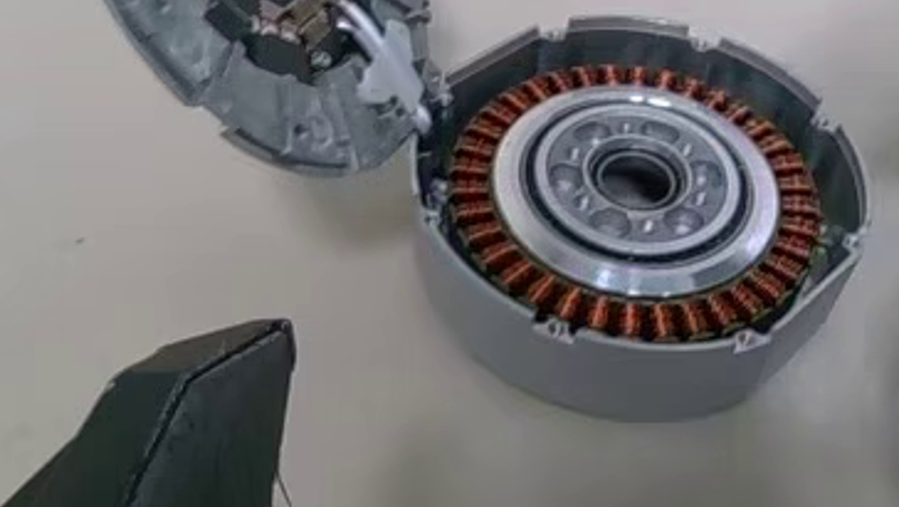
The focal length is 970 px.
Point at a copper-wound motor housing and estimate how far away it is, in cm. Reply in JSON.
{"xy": [593, 288], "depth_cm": 17.8}
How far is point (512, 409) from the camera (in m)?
0.18
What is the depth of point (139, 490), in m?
0.07
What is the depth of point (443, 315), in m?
0.19
